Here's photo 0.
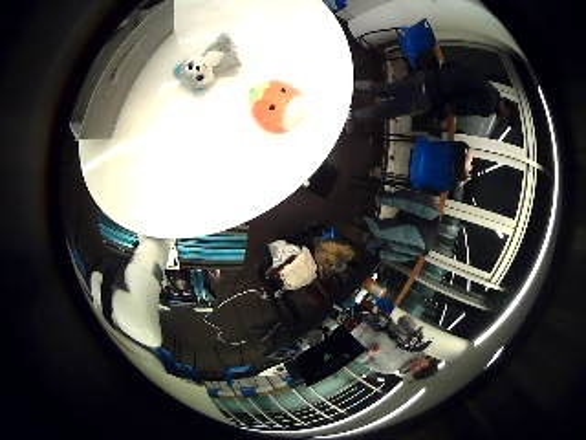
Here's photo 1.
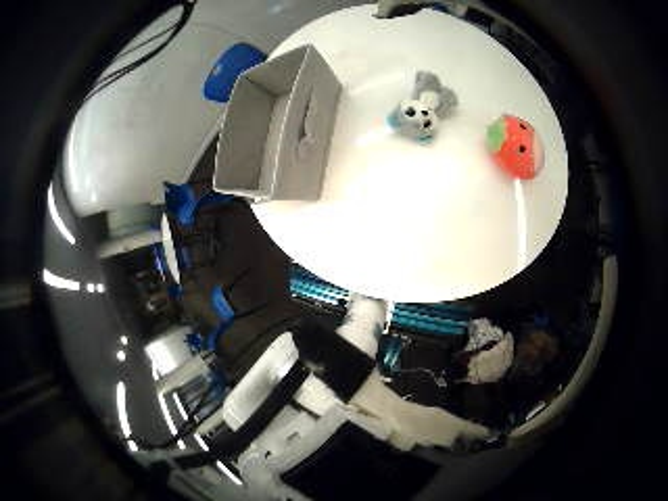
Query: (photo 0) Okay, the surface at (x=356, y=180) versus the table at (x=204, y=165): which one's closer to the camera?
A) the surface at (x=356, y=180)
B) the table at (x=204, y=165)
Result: B) the table at (x=204, y=165)
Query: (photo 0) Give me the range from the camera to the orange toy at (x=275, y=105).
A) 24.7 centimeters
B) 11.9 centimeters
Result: A) 24.7 centimeters
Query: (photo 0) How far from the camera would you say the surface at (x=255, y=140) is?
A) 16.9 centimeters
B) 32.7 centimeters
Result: B) 32.7 centimeters
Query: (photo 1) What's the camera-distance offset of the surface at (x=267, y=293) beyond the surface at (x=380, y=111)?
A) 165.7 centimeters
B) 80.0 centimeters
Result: A) 165.7 centimeters
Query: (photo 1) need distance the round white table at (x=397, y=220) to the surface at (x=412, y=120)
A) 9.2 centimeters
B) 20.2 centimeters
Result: B) 20.2 centimeters
